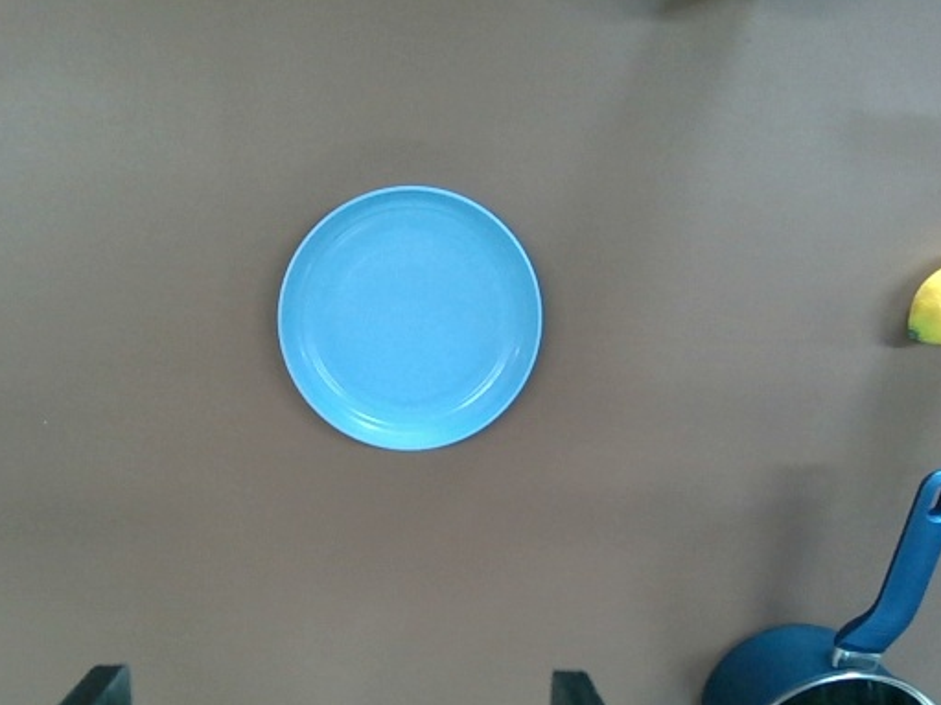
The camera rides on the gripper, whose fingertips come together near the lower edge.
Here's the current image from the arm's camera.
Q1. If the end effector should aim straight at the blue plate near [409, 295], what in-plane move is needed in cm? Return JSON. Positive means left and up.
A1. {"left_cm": -2.6, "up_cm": 11.6}

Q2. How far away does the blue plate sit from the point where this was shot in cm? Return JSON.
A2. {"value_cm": 54.9}

